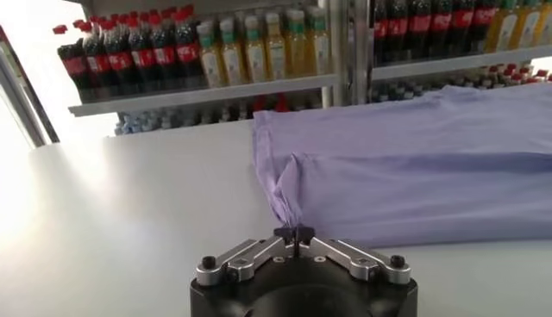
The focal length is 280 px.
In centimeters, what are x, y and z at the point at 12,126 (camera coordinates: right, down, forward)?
(-153.5, -20.3, 161.9)

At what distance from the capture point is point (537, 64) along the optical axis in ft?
4.278

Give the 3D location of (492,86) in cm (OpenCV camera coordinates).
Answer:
(86.2, -30.0, 112.6)

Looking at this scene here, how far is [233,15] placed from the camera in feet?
3.274

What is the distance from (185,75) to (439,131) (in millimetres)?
811

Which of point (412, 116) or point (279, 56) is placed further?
point (279, 56)

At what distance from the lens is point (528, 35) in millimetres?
950

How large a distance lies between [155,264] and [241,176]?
0.133m

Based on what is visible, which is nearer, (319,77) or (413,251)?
(413,251)

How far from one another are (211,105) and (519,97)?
1037 mm

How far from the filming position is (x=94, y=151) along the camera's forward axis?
16.59 inches

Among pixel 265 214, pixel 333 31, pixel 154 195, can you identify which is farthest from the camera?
pixel 333 31

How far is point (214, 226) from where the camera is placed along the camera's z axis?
0.257 metres

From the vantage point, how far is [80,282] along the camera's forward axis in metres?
0.216

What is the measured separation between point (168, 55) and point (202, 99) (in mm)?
168

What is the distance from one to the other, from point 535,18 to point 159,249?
4.212 ft

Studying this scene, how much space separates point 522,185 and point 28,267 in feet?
1.467

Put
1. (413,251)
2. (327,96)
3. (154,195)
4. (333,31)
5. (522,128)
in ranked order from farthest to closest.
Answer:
(327,96) → (333,31) → (522,128) → (154,195) → (413,251)

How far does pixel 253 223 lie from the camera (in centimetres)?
25.6

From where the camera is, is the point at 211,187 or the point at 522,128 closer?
the point at 211,187

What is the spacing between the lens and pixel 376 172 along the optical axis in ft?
1.002

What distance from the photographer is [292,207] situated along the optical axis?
0.258 meters

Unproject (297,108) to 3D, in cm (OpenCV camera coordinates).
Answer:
(8.0, -21.4, 116.2)
